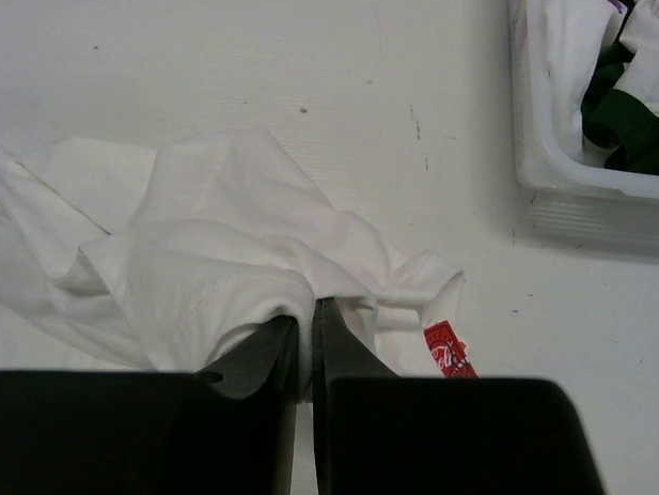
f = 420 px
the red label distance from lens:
34 cm
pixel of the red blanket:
no red blanket visible
